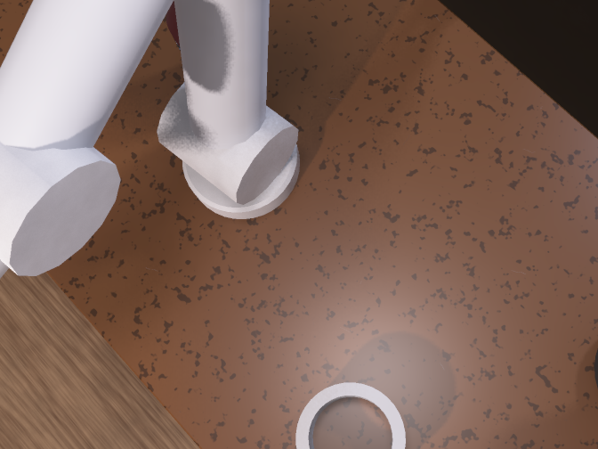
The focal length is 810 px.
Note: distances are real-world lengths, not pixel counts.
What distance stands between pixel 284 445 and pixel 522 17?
723 millimetres

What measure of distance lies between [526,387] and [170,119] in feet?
1.371

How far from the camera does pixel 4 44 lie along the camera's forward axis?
0.912 meters

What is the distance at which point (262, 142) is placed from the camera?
709 millimetres

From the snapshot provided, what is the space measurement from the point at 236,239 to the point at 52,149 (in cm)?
36.5

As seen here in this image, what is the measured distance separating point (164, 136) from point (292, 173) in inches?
5.35

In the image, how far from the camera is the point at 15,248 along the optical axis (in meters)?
0.477

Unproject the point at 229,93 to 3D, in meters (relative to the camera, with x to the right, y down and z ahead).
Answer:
(-0.055, -0.103, 0.636)

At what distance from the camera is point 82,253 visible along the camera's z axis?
0.843m

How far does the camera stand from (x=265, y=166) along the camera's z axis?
29.33 inches

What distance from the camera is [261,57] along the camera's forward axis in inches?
24.42

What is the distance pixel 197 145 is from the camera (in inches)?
28.57

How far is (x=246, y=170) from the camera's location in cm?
71.0

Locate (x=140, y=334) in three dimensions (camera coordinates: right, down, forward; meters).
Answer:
(-0.160, 0.111, 0.816)

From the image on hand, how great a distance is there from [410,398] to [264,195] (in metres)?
0.243

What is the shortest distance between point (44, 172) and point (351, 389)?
0.376 meters

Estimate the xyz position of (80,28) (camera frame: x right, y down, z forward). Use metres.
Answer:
(-0.121, -0.109, 0.449)

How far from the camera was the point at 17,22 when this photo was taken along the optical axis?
91.6 cm
